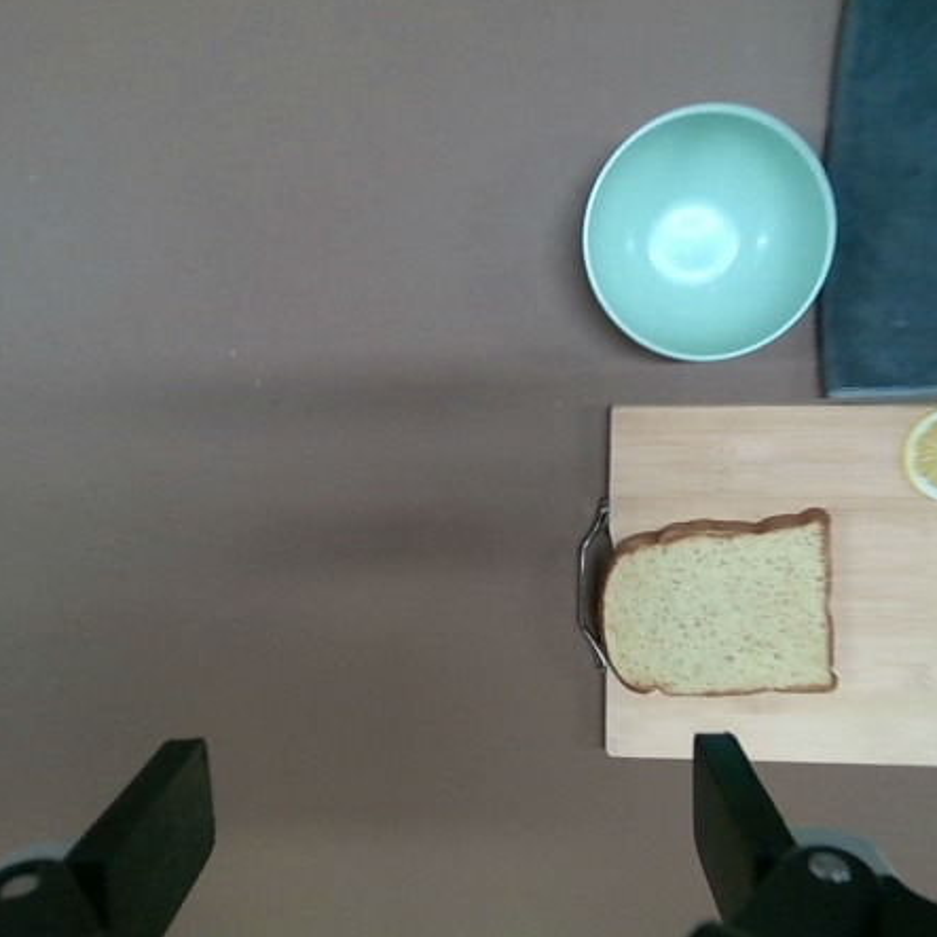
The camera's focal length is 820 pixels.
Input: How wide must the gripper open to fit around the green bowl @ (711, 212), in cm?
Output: Roughly 13.3 cm.
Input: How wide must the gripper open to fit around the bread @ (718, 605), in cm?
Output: Roughly 13.9 cm.
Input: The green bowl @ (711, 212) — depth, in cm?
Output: Roughly 47.0 cm.
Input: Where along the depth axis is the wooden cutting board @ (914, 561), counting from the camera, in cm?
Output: Roughly 50.4 cm.
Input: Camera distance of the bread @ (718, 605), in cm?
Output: Roughly 50.1 cm.
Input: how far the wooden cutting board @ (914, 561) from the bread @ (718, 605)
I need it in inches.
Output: Roughly 5.0 in.
